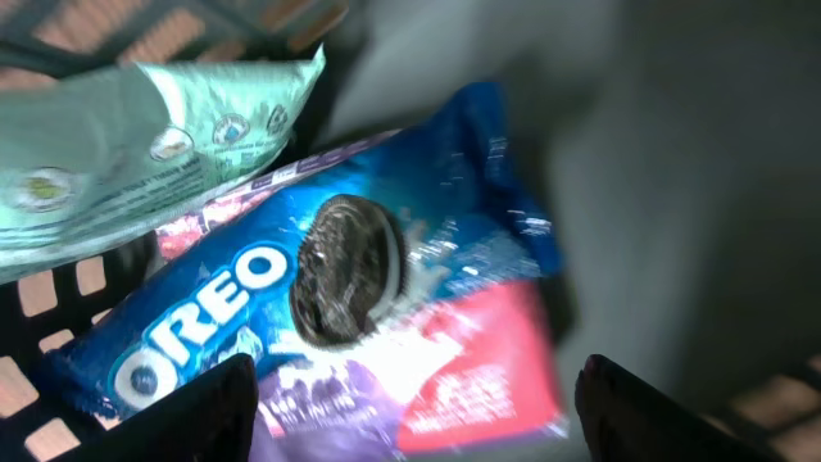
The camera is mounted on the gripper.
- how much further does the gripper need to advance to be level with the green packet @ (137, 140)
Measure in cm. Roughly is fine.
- It's 5 cm.
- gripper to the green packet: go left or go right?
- Left, no doubt.
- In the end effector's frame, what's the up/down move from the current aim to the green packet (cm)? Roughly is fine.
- 4 cm up in the tool frame.
